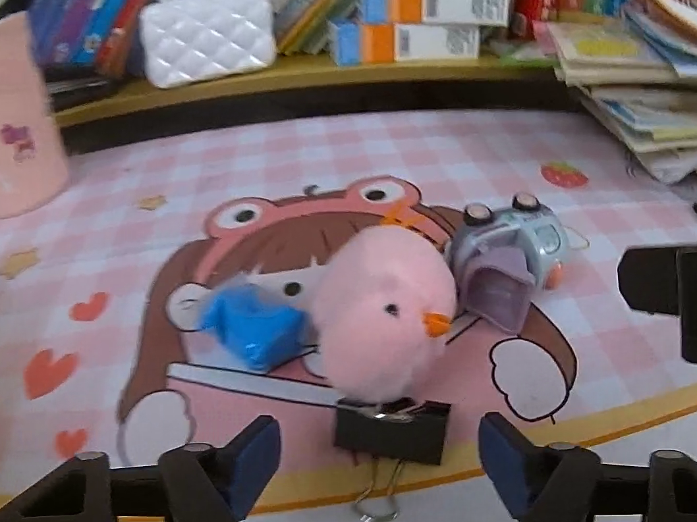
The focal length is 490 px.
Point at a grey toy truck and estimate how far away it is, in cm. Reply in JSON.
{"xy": [512, 261], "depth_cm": 21.3}
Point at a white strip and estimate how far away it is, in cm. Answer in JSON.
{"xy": [248, 382], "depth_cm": 20.7}
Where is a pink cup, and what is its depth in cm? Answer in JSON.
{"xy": [5, 128], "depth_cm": 27.8}
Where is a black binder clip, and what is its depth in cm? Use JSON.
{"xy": [392, 433], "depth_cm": 17.1}
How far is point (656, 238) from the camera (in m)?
0.290
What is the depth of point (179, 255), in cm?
27.4
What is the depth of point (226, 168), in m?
0.358
